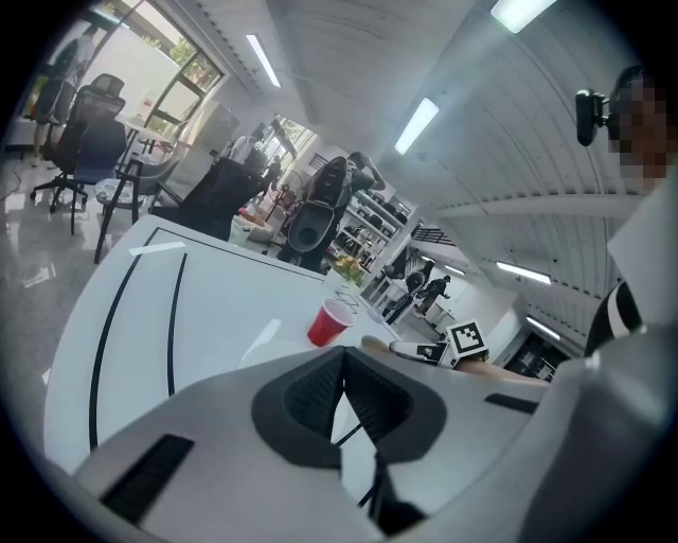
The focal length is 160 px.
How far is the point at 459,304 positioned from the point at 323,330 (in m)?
5.61

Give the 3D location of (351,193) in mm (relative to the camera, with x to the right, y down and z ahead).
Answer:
(86, -702, 1345)

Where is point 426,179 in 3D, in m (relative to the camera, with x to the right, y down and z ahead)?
(1.711, -1.867, 2.759)

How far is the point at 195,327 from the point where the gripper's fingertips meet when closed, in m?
0.20

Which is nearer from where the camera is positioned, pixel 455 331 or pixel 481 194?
pixel 455 331

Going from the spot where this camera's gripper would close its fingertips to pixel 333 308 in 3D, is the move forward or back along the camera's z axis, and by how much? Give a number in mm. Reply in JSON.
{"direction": "forward", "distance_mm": 203}

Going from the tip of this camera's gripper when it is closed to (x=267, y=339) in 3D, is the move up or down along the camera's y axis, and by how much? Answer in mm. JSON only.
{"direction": "down", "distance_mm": 54}

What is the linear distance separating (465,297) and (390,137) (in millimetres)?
4829

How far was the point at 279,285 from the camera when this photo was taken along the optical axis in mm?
384

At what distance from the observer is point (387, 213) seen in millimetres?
3302

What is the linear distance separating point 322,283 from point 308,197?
1047 millimetres

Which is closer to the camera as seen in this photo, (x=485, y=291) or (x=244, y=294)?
(x=244, y=294)

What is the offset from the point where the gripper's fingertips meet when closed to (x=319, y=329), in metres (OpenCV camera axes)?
(-0.048, 0.050, 0.169)

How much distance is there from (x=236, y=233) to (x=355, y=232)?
243.7 centimetres

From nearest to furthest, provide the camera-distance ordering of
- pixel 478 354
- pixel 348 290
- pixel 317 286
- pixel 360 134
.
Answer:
pixel 478 354
pixel 317 286
pixel 348 290
pixel 360 134

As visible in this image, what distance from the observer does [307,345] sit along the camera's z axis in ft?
0.91

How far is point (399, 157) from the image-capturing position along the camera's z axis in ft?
8.63

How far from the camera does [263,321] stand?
255 millimetres

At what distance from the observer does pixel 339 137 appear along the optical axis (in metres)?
3.08

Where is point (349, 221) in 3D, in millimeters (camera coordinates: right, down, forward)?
(170, -1162, 3550)

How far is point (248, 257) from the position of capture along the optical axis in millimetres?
390

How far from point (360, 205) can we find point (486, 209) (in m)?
2.46

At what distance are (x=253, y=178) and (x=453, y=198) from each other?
136.22 inches

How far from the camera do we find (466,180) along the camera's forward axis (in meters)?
2.02

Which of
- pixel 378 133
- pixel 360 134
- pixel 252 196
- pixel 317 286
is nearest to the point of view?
pixel 317 286

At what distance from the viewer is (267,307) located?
29.4cm
